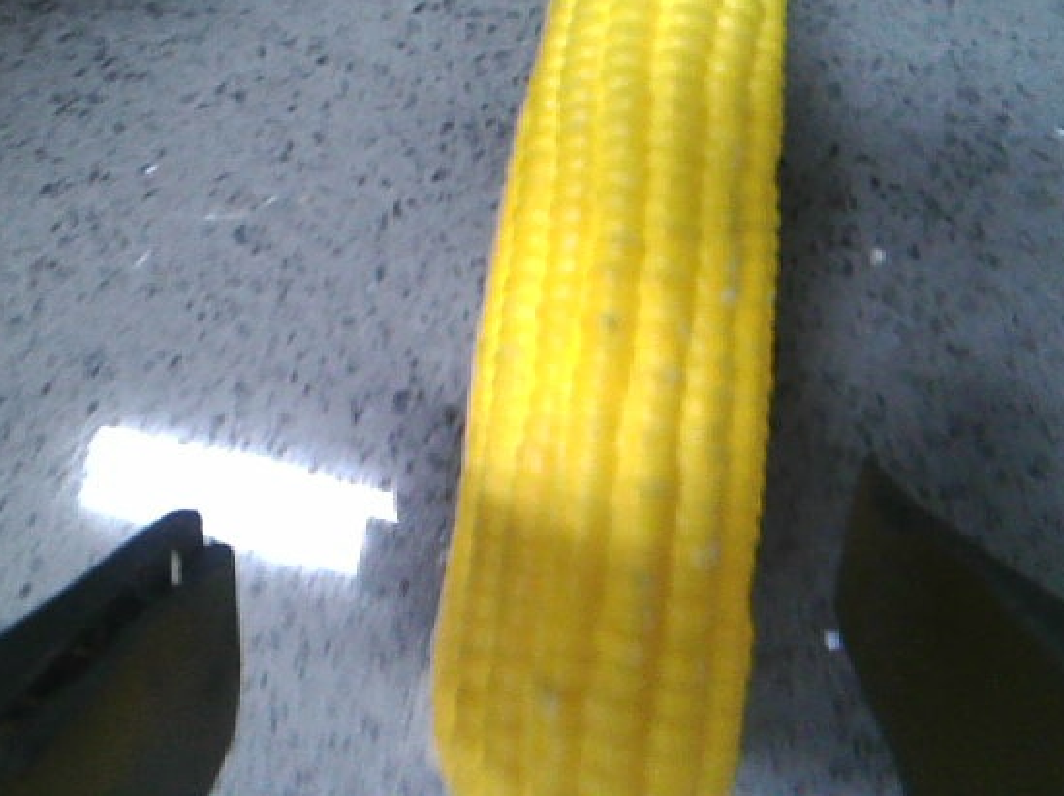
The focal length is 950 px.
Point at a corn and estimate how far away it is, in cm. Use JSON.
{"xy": [594, 634], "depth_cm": 13.7}
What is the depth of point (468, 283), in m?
0.193
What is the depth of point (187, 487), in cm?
19.3
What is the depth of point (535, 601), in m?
0.140
